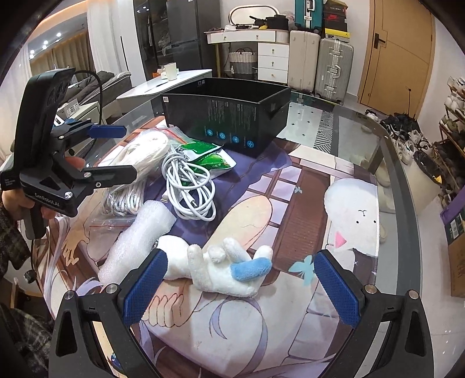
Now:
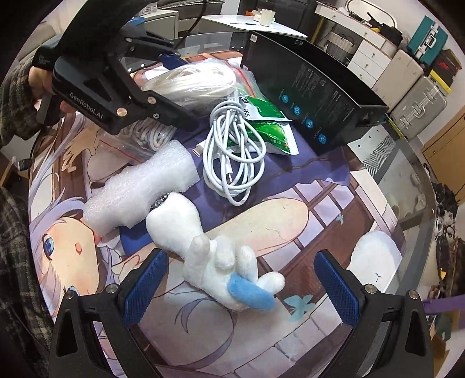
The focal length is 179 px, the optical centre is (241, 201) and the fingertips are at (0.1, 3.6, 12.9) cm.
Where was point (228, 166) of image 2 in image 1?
[189, 197]
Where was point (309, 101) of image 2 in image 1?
[226, 123]
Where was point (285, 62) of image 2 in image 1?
[196, 105]
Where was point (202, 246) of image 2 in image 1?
[195, 250]
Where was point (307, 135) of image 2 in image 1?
[239, 148]
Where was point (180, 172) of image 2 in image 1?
[160, 217]
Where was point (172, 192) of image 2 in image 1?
[161, 236]
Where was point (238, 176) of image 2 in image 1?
[201, 200]
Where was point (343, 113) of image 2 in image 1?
[251, 116]
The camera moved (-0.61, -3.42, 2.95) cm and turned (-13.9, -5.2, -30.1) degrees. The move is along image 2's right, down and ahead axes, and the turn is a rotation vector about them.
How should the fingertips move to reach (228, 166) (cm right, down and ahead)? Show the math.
Match in image 1: (189, 197)
Lens distortion: small
Corrected for the turn = (189, 197) rotated by (13.9, 5.2, 30.1) degrees = (224, 132)
Disparity in y = 132 - 166 = -34 px
Pixels from centre = 132 - 201 = -69 px
Depth = (focal length * move down - pixels from centre * move ahead) / disparity = (179 * (-3.42) - (-69) * 2.95) / (-34) = (-612.18 - (-203.55)) / (-34) = -408.63 / (-34) = 12.0 cm
Right of the camera = (x - centre x) * depth / focal length = (228 - 241) * 12.0 / 179 = -0.9 cm
Down from the camera = (y - centre y) * depth / focal length = (166 - 201) * 12.0 / 179 = -2.3 cm
From the fingertips = (right, down, depth) - fingertips = (-0.9, -2.3, 12.0) - (0.1, 3.6, 12.9) = (-1.0, -5.9, -0.9) cm
Would closing now pinch that exact spot? no
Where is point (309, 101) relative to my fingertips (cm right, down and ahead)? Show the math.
Match in image 1: (226, 123)
Lens distortion: too large to triangulate
Depth ~ 14.8 cm
Right of the camera ~ 6.8 cm
Down from the camera ~ -9.9 cm
From the fingertips = (right, down, depth) - fingertips = (6.8, -9.9, 14.8) - (0.1, 3.6, 12.9) = (6.7, -13.5, 1.9) cm
Would closing now pinch that exact spot? no
